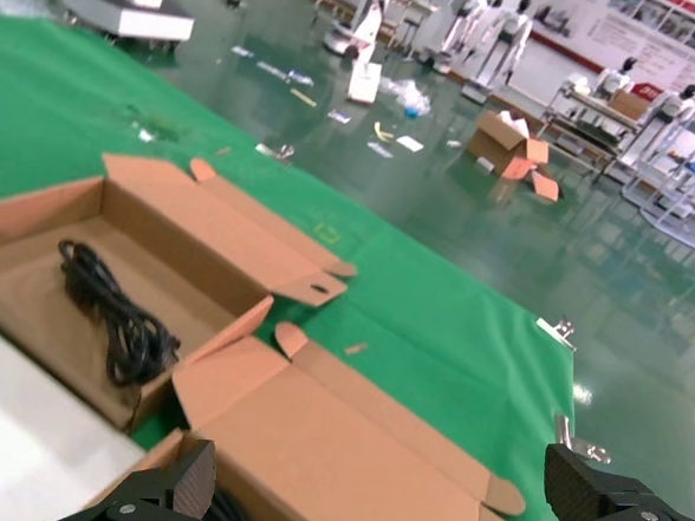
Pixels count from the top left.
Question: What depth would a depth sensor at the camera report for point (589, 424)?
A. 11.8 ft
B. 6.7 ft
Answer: B.

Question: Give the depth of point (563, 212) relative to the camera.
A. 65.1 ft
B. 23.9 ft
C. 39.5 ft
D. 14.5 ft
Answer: D.

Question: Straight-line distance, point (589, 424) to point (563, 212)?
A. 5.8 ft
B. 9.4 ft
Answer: B.

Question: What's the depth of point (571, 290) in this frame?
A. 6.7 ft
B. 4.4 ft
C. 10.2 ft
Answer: C.

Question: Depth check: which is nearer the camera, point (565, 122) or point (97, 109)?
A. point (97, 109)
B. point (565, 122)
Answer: A.

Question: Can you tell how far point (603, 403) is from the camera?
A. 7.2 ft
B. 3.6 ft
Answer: A.

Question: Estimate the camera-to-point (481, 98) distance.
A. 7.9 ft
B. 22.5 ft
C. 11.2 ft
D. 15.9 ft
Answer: B.

